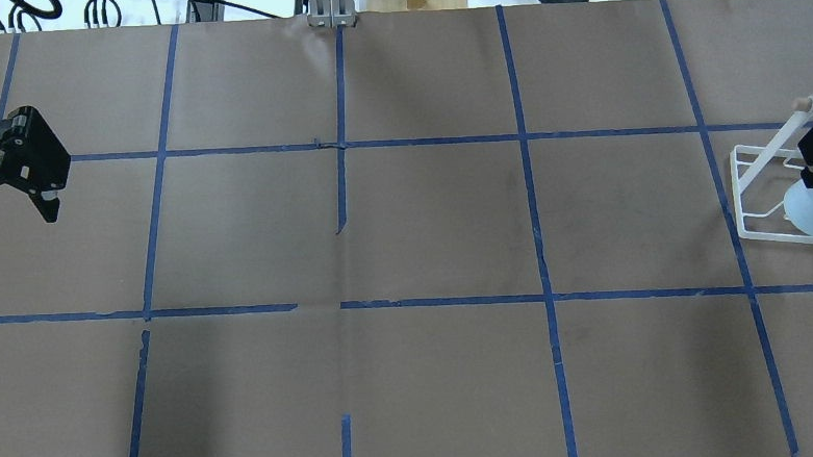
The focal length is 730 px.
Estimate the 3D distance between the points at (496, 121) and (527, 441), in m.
0.444
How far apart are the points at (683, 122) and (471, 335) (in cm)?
42.5
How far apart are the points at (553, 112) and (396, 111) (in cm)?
21.2
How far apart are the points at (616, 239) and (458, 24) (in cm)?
40.0
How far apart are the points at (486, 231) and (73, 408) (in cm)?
54.5
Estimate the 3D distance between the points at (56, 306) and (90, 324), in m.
0.050
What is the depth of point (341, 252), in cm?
91.3
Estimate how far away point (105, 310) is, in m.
0.902
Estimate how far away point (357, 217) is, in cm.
93.7
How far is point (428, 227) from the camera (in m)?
0.923
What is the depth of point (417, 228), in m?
0.923
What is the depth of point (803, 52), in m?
0.999
